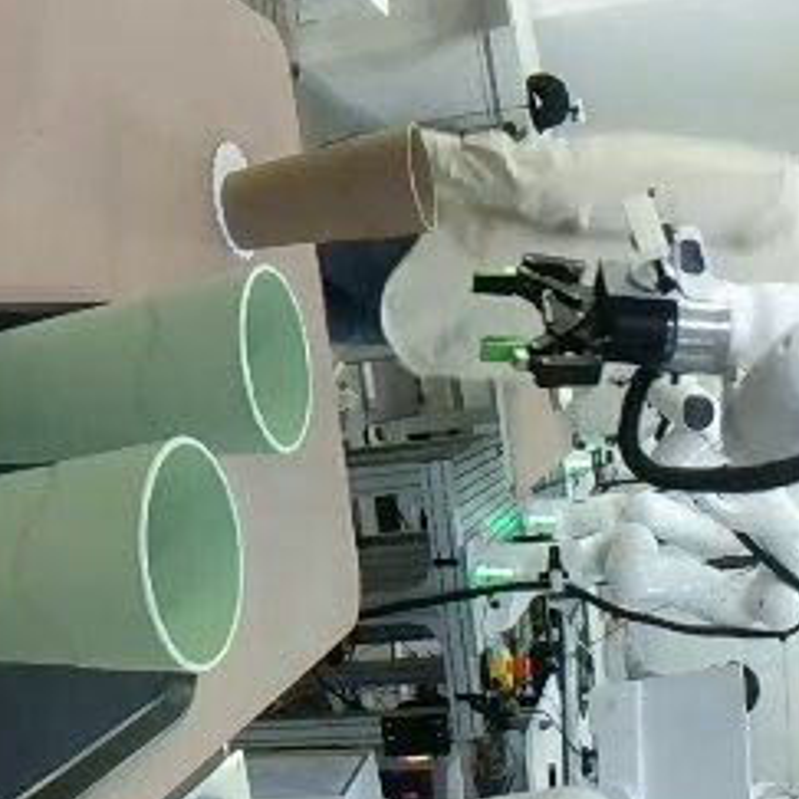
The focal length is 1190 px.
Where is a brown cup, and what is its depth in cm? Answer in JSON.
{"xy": [366, 189], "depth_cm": 88.7}
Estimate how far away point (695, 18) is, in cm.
412.0
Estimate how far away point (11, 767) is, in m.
0.600
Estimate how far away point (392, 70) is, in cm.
426.3
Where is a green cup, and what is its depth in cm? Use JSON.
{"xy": [103, 560], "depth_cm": 41.1}
